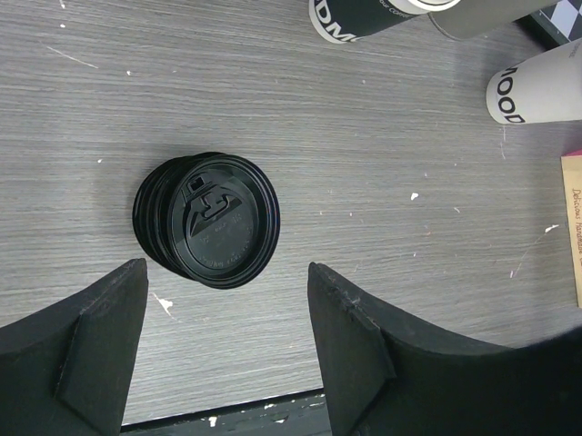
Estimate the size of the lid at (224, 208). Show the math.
Physical size ≈ 9.3 cm
Edges: (218, 288), (228, 156)
Apparent size = √((228 - 218)² + (288 - 156)²) = 132 px
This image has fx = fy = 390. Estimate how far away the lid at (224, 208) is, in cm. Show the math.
Distance from the camera = focal length · physical size / apparent size = 390 · 9.3 / 132 = 27.5 cm
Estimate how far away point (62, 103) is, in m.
0.292
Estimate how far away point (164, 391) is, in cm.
33.3
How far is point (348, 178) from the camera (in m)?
0.385
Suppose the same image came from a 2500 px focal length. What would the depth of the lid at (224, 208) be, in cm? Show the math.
Distance from the camera = focal length · physical size / apparent size = 2500 · 9.3 / 132 = 176.1 cm
